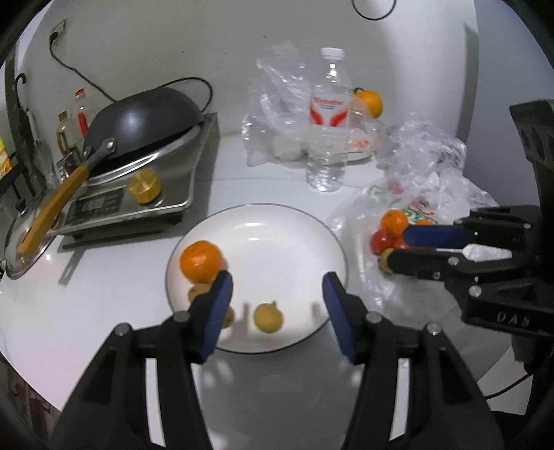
Query: Calculate the distance from the point at (x=403, y=81) to the point at (x=108, y=242). Use inches. Answer in a sentence.
Result: The real-world distance between the point at (x=403, y=81) and the point at (x=108, y=242) is approximately 35.5 inches.
Query: Pick the farther one: the point at (x=424, y=223) or the point at (x=254, y=173). Answer in a sentence.
Result: Of the point at (x=424, y=223) and the point at (x=254, y=173), the one with the larger depth is the point at (x=254, y=173).
Query: Which lies at the greater depth: the point at (x=403, y=81) or the point at (x=355, y=373)? Answer in a sentence.
Result: Of the point at (x=403, y=81) and the point at (x=355, y=373), the camera is farther from the point at (x=403, y=81).
Query: Compute the depth of the point at (x=320, y=57) in camera coordinates. Use inches. Answer in a sentence.
Result: The z-distance from the camera to the point at (x=320, y=57) is 18.2 inches.
Query: Compared with the point at (x=323, y=56), is the point at (x=108, y=242) closer to the camera?
Result: no
Query: Roughly how far is the point at (x=323, y=56) from the point at (x=320, y=57) in the actual scene? Use inches. Answer in a sentence.
Result: The distance separating the point at (x=323, y=56) and the point at (x=320, y=57) is roughly 13.7 inches.
